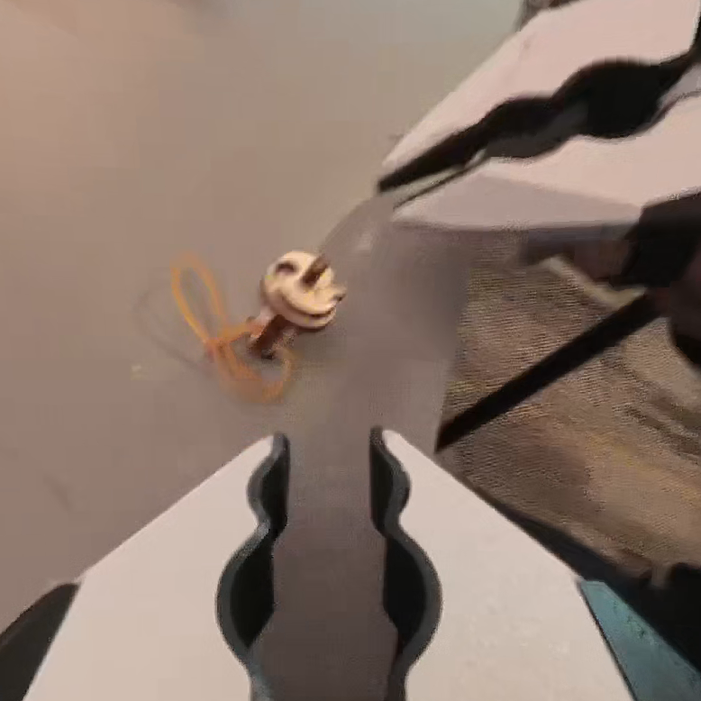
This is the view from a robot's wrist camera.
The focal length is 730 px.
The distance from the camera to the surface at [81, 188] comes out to 21.6cm.
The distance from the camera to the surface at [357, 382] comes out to 23.1cm.
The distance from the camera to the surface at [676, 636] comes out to 26.8cm.
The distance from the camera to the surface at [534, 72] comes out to 21.2cm.
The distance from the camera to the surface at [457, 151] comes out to 21.3cm.
